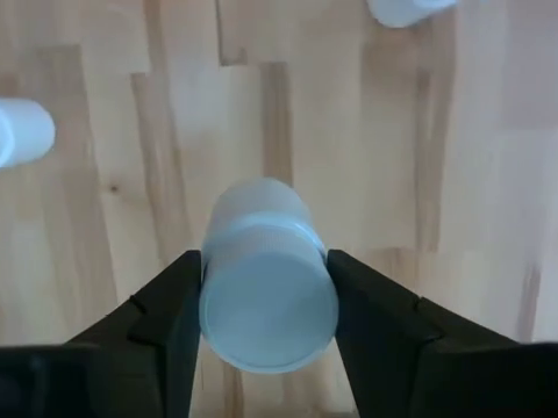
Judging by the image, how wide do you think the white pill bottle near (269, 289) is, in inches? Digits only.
1.2
